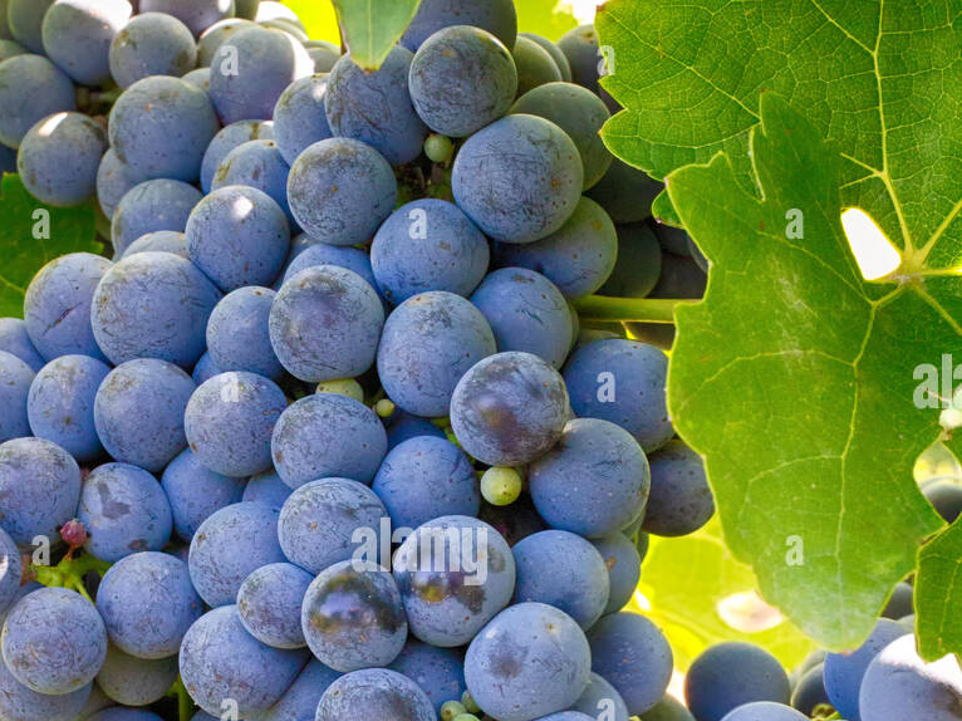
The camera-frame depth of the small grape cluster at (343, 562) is 9.6 inches.
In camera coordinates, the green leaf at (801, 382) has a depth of 9.1 inches.
